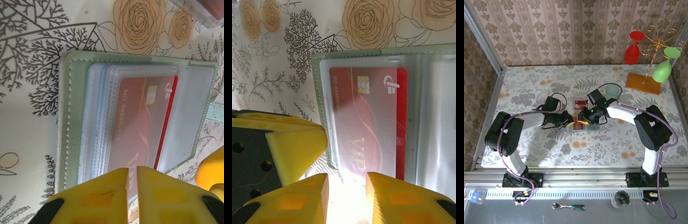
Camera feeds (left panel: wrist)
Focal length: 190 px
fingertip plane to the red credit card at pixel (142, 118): 28 mm
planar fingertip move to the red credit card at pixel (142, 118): 6 mm to the right, 17 mm up
